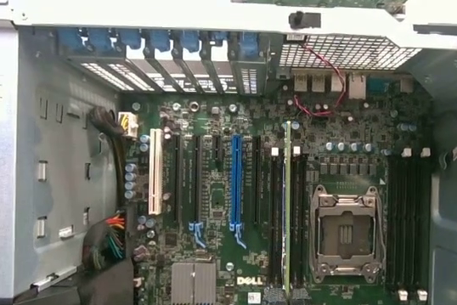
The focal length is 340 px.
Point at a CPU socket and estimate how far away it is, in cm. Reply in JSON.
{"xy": [345, 242], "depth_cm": 35.2}
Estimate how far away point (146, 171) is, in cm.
34.7
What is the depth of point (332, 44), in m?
0.258
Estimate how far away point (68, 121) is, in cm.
25.6
